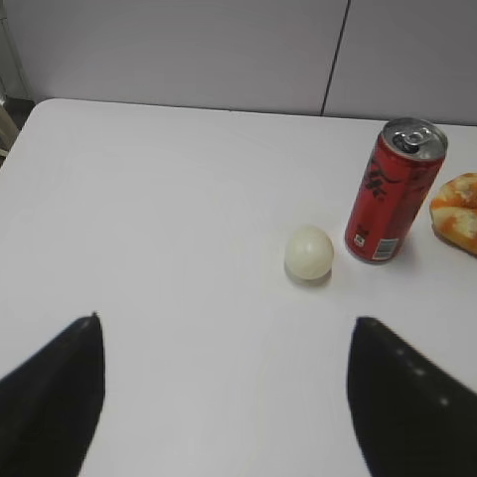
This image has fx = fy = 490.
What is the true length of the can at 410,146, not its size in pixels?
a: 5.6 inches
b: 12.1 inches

a

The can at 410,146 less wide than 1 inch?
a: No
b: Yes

a

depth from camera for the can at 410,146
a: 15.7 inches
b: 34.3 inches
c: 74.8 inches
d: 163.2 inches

a

